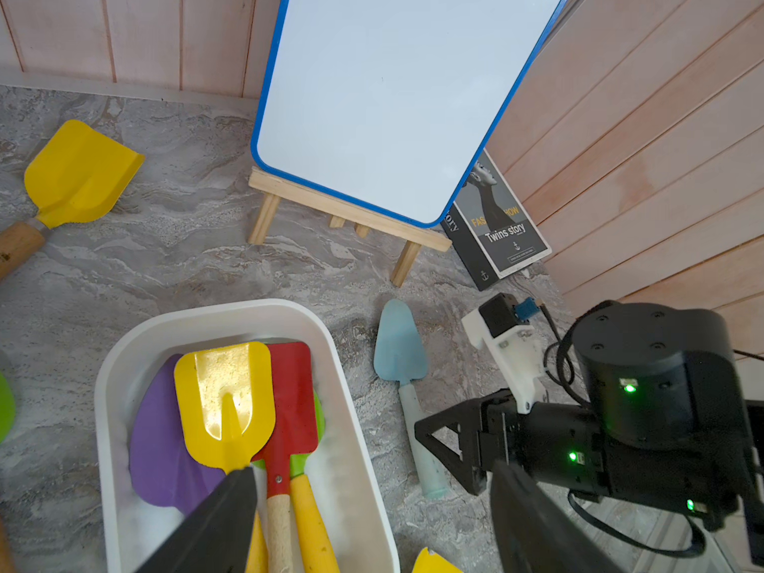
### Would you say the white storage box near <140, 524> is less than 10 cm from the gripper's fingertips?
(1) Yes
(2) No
(2) No

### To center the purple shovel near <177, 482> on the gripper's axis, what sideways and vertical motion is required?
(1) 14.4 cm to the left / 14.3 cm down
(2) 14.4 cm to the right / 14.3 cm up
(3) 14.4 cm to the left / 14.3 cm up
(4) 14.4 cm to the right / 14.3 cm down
(1) 14.4 cm to the left / 14.3 cm down

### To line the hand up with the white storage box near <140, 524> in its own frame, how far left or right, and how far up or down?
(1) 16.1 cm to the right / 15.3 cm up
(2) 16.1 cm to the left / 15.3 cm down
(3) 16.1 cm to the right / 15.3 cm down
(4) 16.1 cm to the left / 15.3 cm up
(2) 16.1 cm to the left / 15.3 cm down

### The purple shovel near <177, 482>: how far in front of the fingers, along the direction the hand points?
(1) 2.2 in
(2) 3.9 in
(2) 3.9 in

